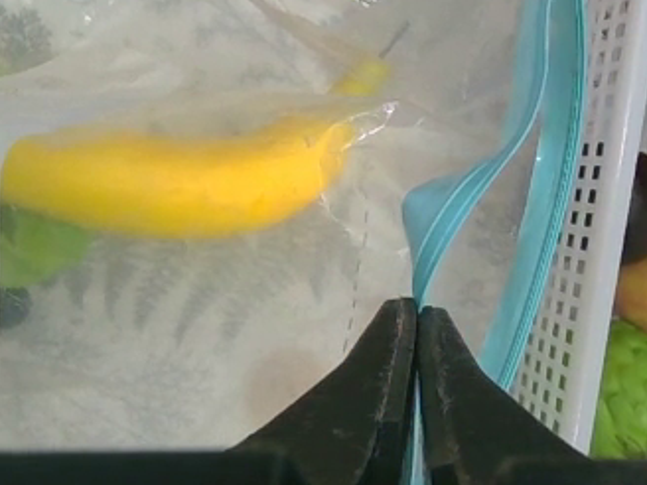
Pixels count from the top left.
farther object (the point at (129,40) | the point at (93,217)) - The point at (129,40).
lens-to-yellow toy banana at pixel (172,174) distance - 25.9 cm.
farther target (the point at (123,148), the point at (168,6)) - The point at (168,6).
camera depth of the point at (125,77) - 31.6 cm.
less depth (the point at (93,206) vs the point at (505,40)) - The point at (93,206).
